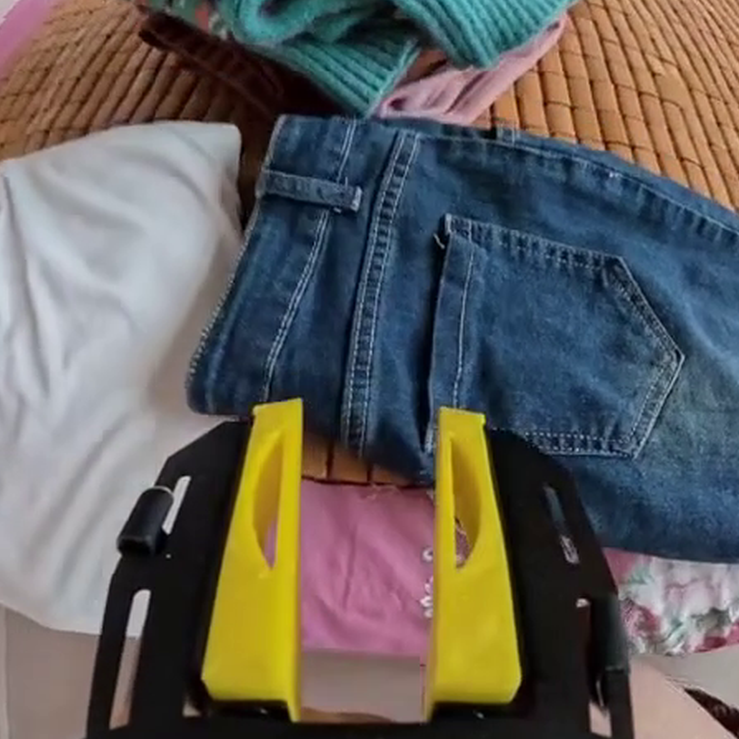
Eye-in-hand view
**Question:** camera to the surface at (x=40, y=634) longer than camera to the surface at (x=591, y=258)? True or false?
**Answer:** true

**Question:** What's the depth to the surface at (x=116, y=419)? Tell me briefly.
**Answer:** About 10.2 inches from the camera.

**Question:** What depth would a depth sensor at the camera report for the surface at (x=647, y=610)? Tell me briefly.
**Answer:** About 9.4 inches from the camera.

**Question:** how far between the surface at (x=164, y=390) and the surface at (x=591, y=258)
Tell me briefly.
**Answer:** approx 10.8 inches

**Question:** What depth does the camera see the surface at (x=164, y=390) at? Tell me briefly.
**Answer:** About 10.6 inches.

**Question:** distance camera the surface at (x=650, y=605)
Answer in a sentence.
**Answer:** I'd estimate 9.4 inches.

